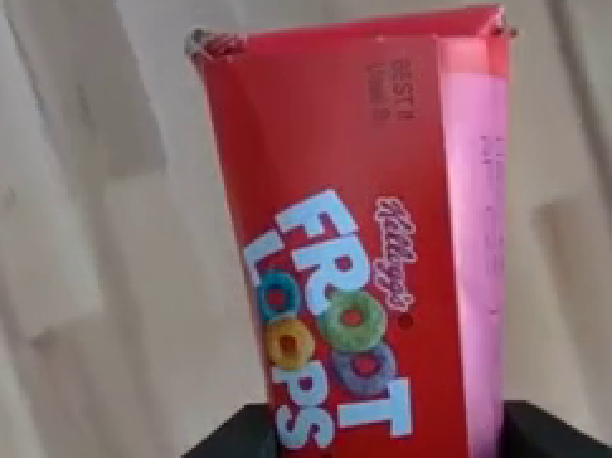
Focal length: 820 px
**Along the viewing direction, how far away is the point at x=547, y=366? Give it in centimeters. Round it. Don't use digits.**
thirty-four centimetres

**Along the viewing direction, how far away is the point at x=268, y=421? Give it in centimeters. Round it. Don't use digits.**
ten centimetres

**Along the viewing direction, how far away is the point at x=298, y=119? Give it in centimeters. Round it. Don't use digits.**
nine centimetres

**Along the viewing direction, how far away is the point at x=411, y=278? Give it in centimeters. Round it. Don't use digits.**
nine centimetres

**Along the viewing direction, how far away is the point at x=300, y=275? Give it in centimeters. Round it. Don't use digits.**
nine centimetres

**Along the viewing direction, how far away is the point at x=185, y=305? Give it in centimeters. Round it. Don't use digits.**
thirty-four centimetres

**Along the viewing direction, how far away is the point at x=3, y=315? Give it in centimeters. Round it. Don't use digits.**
thirty-four centimetres

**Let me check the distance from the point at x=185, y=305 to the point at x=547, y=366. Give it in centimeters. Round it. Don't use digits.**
fifteen centimetres

